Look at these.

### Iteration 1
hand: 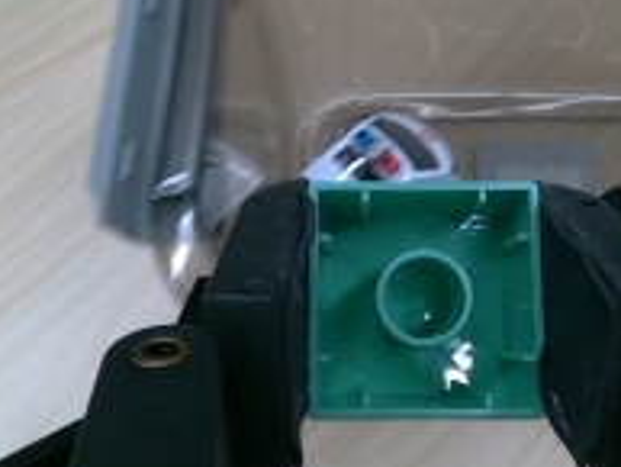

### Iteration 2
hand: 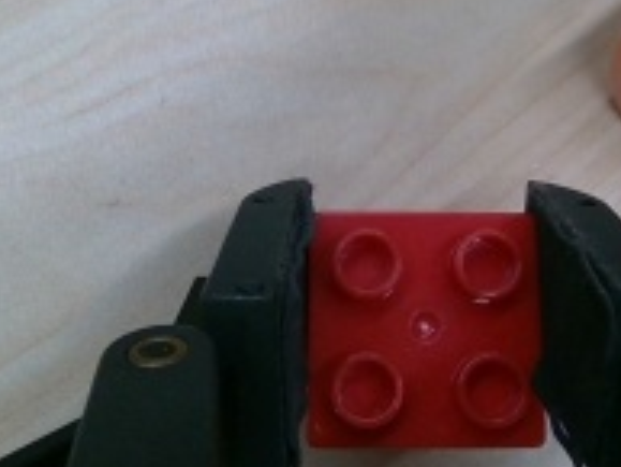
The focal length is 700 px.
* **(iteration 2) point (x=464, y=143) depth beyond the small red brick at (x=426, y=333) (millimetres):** 35
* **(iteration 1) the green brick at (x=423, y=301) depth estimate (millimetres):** 101
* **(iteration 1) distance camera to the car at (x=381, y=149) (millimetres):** 250
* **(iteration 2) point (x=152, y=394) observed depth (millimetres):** 67
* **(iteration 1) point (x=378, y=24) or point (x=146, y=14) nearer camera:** point (x=146, y=14)
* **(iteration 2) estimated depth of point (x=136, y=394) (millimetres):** 67
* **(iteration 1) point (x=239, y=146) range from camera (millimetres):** 200
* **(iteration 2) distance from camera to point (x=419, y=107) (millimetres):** 125
